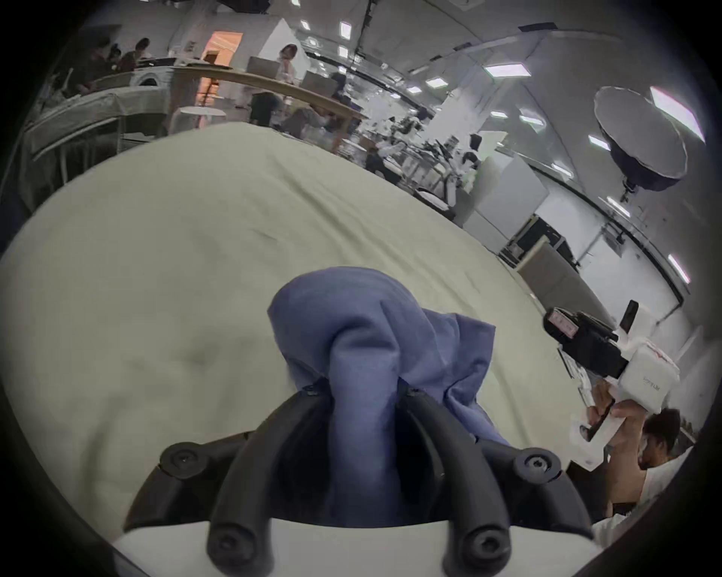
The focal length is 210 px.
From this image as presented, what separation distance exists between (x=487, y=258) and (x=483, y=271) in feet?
1.04

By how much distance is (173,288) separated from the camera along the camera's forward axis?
5.24 inches

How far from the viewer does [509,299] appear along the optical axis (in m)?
0.66

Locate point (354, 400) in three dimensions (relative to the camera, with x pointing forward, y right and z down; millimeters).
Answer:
(81, -3, 46)

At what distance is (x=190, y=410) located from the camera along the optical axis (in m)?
0.09

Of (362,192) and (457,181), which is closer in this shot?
(362,192)

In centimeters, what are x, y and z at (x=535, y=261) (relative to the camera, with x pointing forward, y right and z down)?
(124.1, 129.0, -20.4)

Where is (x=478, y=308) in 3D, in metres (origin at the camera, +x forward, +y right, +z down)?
(0.423, 0.255, 0.043)

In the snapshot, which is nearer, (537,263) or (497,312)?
(497,312)

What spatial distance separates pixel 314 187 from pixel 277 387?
0.42 metres

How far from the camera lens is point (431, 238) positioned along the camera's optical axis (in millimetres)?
595

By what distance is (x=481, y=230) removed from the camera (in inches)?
123.92

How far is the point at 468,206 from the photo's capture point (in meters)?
3.14

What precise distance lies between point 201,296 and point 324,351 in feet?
0.41

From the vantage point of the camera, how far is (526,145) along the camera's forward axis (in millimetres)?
5601

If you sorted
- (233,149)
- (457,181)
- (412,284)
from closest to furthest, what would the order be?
1. (412,284)
2. (233,149)
3. (457,181)

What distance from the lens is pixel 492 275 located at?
75.4 centimetres

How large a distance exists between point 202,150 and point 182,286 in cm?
41.8

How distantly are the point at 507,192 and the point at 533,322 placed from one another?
119.57 inches

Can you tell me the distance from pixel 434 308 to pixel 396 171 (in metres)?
3.61

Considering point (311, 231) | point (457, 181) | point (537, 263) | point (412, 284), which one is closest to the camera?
point (311, 231)

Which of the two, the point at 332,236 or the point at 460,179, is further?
the point at 460,179

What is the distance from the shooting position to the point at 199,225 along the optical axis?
19.6 cm
